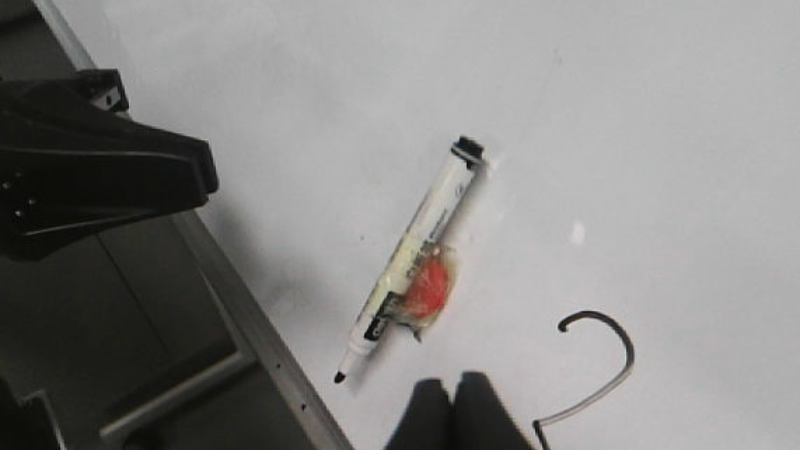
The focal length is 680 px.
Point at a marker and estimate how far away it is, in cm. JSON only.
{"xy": [450, 187], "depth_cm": 32.8}
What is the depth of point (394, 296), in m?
0.332
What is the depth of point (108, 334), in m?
1.206
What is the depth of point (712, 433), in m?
0.251
